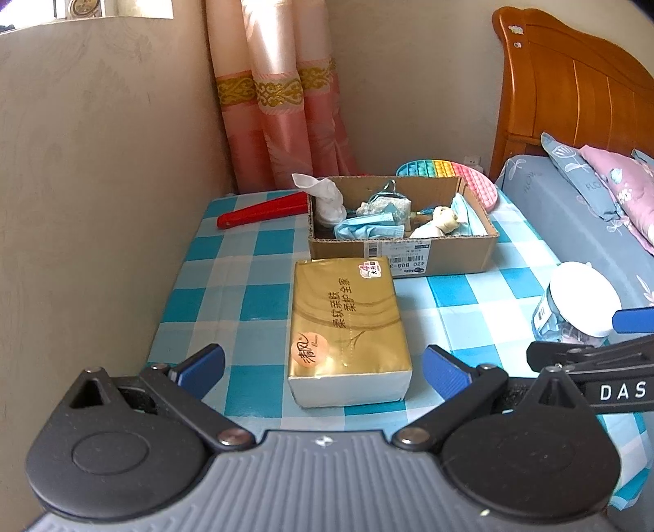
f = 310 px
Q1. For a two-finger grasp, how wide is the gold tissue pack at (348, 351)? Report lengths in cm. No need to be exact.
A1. 9 cm

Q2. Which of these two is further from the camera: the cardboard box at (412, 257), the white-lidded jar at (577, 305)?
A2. the cardboard box

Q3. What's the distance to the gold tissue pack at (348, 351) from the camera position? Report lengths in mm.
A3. 230 mm

